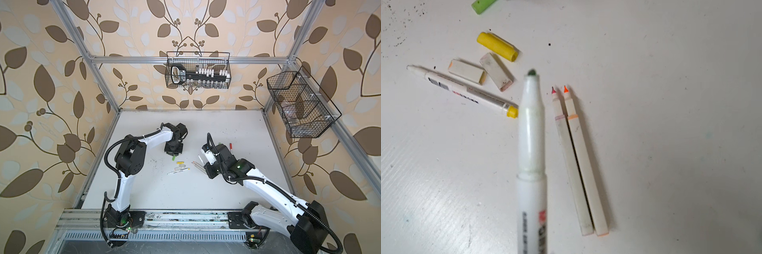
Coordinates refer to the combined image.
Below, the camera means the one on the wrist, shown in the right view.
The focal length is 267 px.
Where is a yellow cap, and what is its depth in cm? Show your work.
Location: (497, 46)
Opposite edges: (479, 34), (517, 56)
Apparent size = √((517 - 479)² + (56 - 34)²) = 44 px
True size ≈ 4.4 cm
Depth = focal length · true size / apparent size = 267 · 4.4 / 44 = 26.7 cm
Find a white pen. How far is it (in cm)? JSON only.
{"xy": [530, 165], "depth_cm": 7.8}
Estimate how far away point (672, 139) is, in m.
0.222
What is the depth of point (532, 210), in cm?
7.9
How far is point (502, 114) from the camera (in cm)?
24.7
